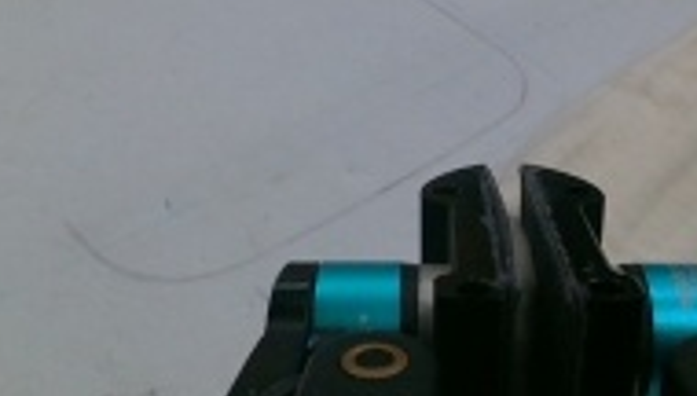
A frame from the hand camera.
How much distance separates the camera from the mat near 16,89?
24.1 cm
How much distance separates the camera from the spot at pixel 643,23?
28.2 cm
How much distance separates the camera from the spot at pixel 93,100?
23.8 cm
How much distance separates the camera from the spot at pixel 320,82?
24.9 cm
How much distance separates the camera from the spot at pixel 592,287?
7.4 cm
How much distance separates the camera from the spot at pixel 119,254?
19.6 cm
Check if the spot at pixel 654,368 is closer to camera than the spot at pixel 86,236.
Yes
